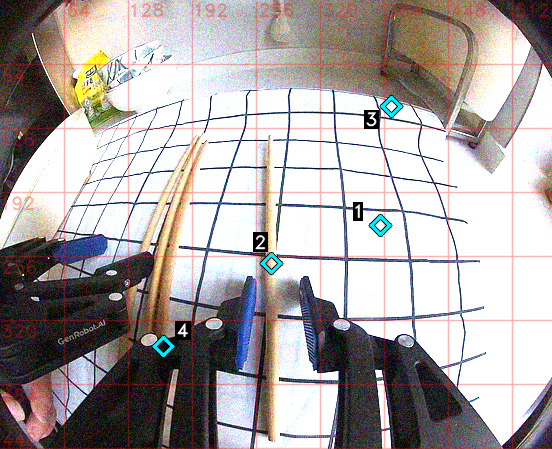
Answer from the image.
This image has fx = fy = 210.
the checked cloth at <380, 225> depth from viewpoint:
140 mm
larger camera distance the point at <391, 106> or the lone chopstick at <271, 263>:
the point at <391, 106>
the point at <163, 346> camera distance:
64 mm
